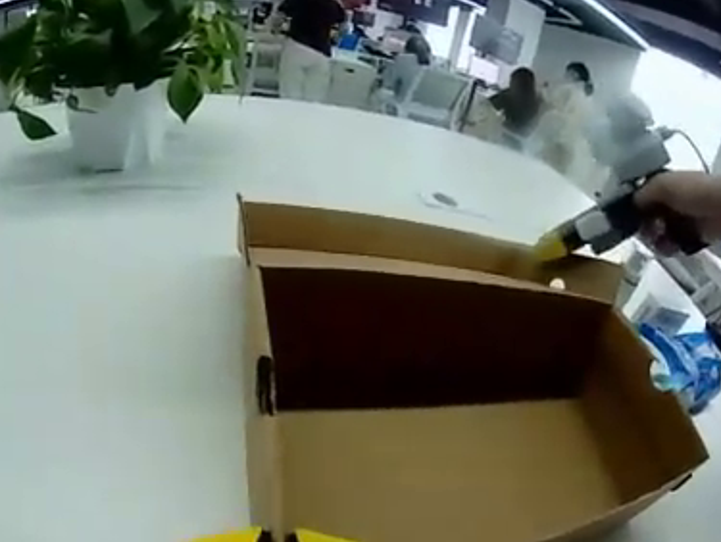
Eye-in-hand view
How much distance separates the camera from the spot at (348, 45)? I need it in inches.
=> I'd say 190 in.
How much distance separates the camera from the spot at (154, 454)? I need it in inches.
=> I'd say 7 in.
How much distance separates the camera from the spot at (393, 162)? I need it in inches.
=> I'd say 28 in.
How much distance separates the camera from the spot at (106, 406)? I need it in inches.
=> I'd say 8 in.
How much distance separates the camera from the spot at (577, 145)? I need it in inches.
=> I'd say 133 in.
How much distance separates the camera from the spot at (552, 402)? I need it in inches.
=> I'd say 12 in.
